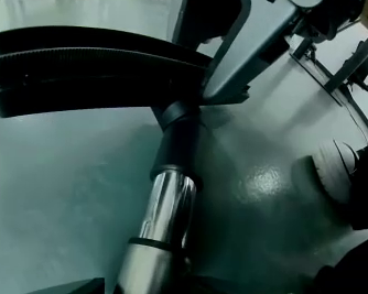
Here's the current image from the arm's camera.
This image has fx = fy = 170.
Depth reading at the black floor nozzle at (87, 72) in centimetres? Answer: 10.5 cm.
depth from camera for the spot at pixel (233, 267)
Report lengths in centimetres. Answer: 13.2 cm.
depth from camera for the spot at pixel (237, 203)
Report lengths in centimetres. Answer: 17.5 cm.
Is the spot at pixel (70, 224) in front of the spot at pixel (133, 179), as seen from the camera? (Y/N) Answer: Y.
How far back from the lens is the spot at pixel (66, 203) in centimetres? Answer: 11.4 cm.
